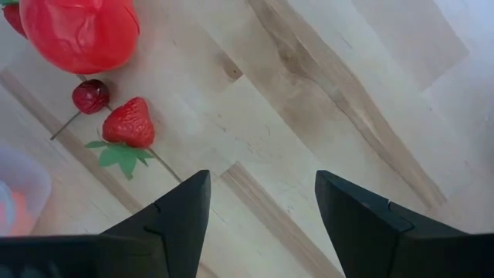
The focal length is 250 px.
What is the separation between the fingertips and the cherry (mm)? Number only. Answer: 129
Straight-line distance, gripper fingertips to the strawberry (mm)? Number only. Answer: 98
